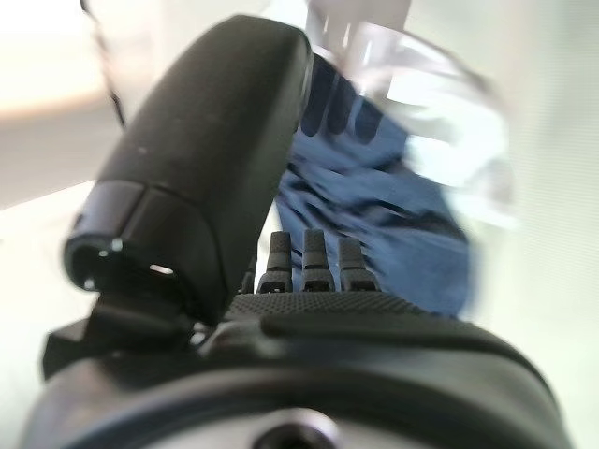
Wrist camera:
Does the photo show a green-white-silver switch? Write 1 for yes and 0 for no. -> 0
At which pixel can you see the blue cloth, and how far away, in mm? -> (393, 207), 329mm
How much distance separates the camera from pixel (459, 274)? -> Pixel (459, 274) is at a depth of 314mm.
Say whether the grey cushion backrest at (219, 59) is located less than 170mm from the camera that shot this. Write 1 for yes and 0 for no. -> The camera can't see the grey cushion backrest from here.
